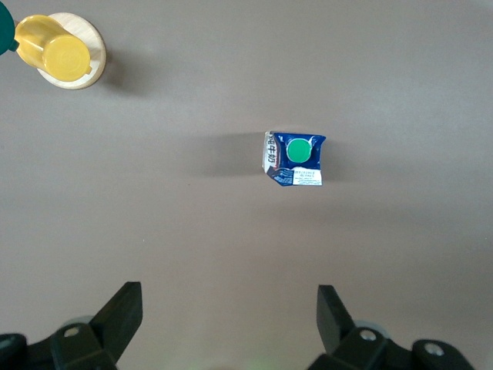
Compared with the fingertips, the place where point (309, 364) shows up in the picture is lower.
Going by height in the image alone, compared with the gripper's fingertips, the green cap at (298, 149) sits higher.
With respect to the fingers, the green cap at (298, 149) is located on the right.
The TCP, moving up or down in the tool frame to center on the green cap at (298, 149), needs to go 9 centimetres up.
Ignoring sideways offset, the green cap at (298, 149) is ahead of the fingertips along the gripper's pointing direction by 24 centimetres.
